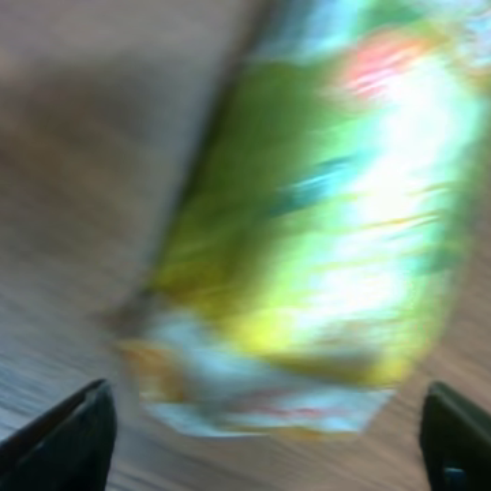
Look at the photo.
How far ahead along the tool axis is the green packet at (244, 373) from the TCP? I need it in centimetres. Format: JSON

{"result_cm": 1.8}

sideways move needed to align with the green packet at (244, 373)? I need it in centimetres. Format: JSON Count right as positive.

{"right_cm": -0.5}

